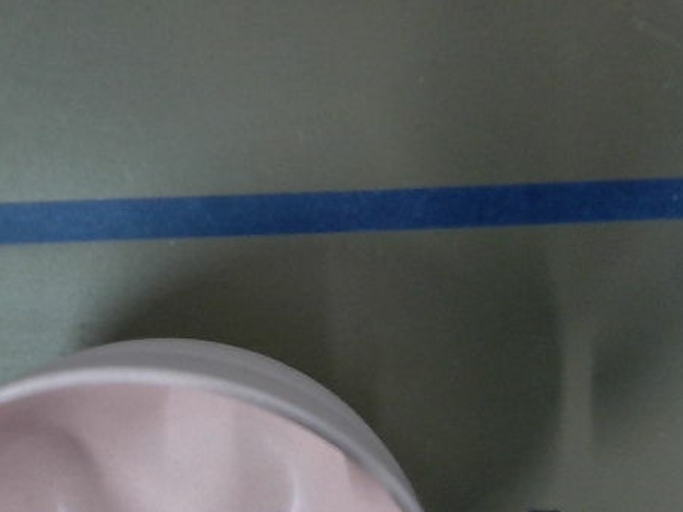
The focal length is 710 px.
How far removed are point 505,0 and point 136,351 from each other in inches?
4.30

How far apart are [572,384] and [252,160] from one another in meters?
0.099

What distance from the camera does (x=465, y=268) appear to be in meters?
0.174

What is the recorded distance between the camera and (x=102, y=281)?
0.176 m

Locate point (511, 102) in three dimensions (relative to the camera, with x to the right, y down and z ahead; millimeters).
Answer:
(39, -35, 163)

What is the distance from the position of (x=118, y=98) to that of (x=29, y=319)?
6.0cm

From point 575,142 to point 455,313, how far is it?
50 mm

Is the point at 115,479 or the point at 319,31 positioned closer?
the point at 319,31

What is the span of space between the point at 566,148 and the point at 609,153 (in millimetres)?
10

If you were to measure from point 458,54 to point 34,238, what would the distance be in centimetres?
10.9

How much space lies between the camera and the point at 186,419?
0.598 ft

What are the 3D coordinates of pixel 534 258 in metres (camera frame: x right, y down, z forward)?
(0.047, 0.001, 0.173)

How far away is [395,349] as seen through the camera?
0.589ft

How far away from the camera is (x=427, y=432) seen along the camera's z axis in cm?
18.6

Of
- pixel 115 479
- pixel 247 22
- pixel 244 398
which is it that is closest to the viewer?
pixel 244 398

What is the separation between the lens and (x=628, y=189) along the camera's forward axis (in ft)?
0.552

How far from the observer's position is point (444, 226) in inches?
6.73

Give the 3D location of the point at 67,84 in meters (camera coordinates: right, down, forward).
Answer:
(-0.062, -0.039, 0.163)

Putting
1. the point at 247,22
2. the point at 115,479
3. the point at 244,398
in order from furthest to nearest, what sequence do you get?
the point at 115,479 → the point at 247,22 → the point at 244,398

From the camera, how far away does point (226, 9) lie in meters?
0.159

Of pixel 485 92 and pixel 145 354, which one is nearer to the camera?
pixel 145 354

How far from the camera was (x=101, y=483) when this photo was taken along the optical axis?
7.33 inches
